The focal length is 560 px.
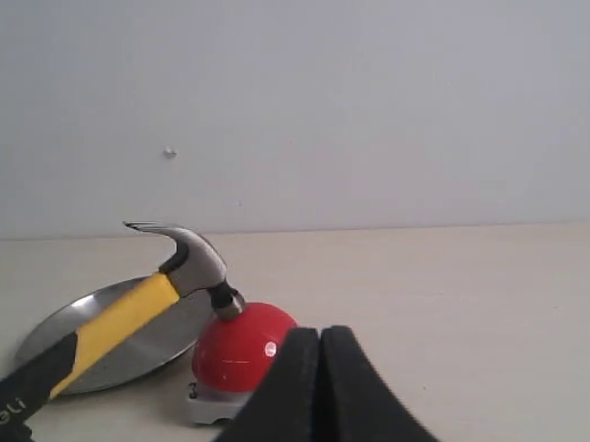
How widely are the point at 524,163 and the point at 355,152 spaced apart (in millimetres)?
203

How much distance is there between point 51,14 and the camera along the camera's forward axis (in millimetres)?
763

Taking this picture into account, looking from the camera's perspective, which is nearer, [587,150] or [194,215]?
[587,150]

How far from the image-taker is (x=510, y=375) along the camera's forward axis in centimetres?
43.8

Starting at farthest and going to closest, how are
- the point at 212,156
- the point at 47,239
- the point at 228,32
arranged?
the point at 47,239, the point at 212,156, the point at 228,32

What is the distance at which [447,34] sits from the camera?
0.612 metres

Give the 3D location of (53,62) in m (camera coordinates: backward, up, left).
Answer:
(-0.799, 0.222, 0.337)

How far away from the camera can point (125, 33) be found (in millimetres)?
742

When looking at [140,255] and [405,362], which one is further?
[140,255]

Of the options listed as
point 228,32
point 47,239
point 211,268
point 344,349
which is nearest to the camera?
point 344,349

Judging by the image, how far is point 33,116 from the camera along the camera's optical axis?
853mm

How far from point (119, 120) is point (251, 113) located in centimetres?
20.7

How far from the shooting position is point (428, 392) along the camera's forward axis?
1.435 ft

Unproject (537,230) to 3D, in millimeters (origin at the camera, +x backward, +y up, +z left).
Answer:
(-663, -12, -290)

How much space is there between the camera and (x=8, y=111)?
0.863m

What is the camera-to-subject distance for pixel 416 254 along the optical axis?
2.162ft

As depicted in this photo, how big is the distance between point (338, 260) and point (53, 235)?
0.531 metres

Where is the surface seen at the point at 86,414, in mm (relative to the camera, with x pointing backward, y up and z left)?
(-494, -166, 179)

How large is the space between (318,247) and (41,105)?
46.5cm

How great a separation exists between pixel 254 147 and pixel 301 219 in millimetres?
119

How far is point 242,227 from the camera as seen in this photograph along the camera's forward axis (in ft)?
2.709

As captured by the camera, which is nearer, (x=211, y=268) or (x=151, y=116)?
(x=211, y=268)

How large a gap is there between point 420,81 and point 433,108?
0.119 ft
